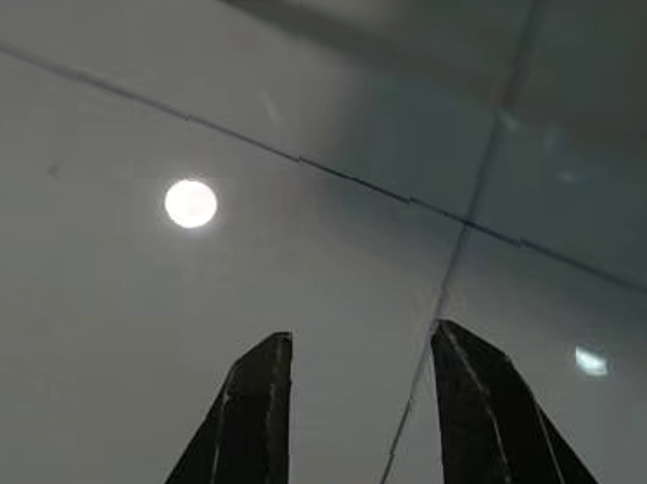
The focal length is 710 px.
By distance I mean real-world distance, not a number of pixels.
Tell me how far it is between point 130,90 and point 595,64. Answer: Around 56.5 cm
Tell me how far it is between point 218,413 and point 445,296. Answer: Around 71.1 cm
Tell me how far it is between point 512,483 and point 412,61. Answer: Around 82.2 cm
Tell me which of point 130,90 and point 512,483 is more distant from the lens. Answer: Point 130,90
Estimate depth: point 594,56. Answer: Around 88.2 cm
Point 445,296 or point 218,413: which one is farther away from the camera? Answer: Point 445,296
Work out how far point 595,64 is from the camera's viewpoint. Answer: Around 88.0 cm
Is point 412,61 more distant from the camera than 40 cm? (Y/N) Answer: Y
